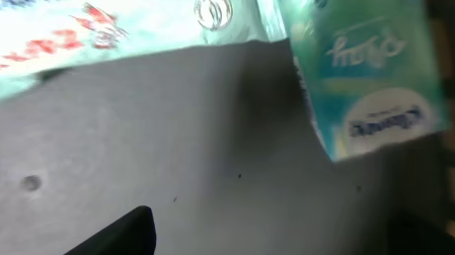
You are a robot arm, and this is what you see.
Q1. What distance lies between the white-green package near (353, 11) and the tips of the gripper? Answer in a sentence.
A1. The white-green package near (353, 11) lies roughly 3.3 in from the fingertips.

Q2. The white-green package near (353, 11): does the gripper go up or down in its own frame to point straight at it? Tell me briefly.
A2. Go up.

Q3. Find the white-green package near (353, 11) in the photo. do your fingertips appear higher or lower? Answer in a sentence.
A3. The fingertips are lower in the photo.

